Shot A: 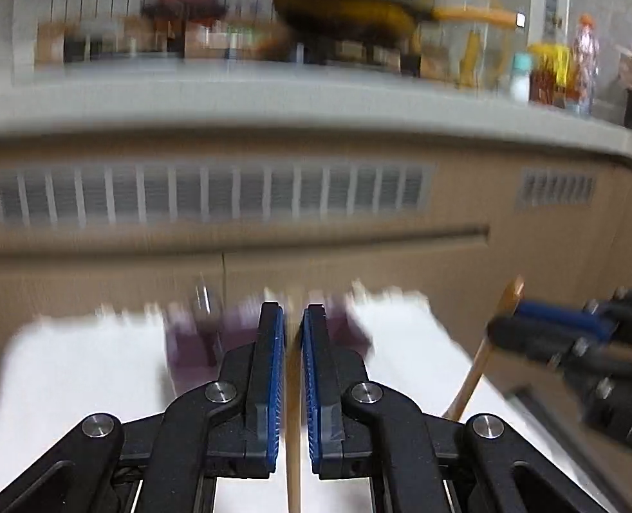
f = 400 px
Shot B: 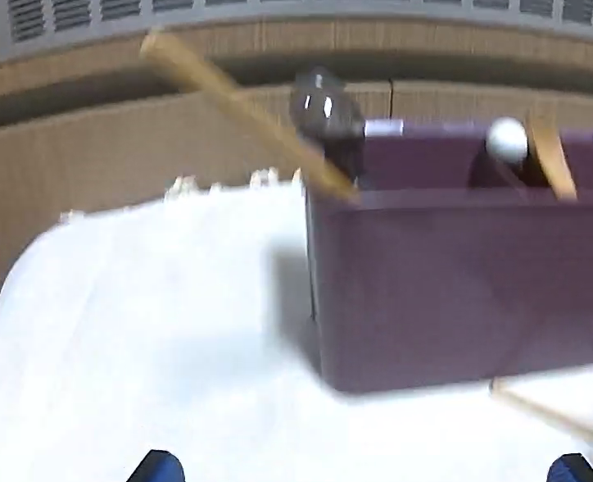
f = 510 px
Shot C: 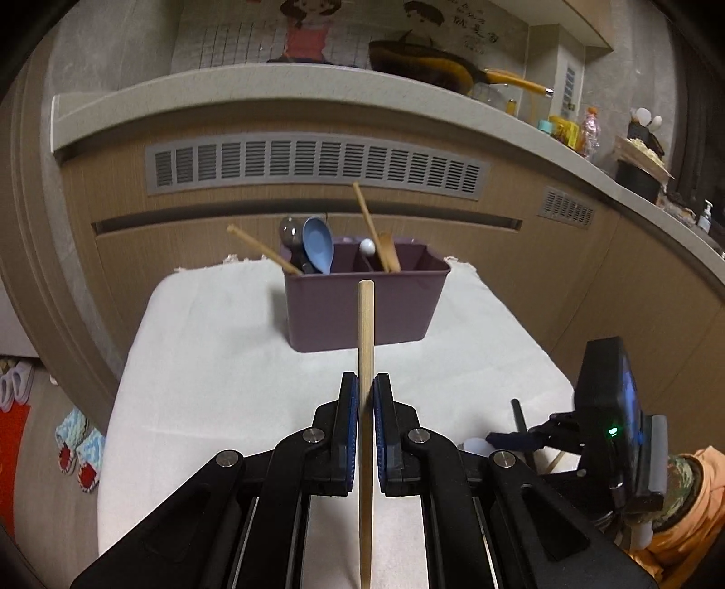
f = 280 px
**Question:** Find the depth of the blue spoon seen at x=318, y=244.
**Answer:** Approximately 12.4 inches.

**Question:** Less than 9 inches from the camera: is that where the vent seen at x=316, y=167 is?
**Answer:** No.

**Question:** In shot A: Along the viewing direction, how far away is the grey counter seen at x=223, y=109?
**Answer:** Approximately 15.1 inches.

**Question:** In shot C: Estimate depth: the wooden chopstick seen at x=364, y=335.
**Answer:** Approximately 4.5 inches.

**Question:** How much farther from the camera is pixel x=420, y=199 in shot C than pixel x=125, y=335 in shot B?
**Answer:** 7.3 inches.

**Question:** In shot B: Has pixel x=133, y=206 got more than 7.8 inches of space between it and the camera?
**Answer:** Yes.

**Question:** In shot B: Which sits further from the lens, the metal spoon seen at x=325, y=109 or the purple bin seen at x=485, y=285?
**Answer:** The metal spoon.

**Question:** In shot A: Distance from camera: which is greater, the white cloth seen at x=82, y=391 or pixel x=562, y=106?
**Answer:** Pixel x=562, y=106.

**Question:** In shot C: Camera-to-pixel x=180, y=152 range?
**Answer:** Approximately 11.8 inches.

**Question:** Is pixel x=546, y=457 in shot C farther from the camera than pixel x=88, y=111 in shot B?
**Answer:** No.

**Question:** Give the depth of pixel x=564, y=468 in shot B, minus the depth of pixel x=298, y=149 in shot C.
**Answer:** -10.6 inches.

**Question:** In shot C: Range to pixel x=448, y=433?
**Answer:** Approximately 10.0 inches.

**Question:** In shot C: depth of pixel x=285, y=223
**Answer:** Approximately 12.0 inches.

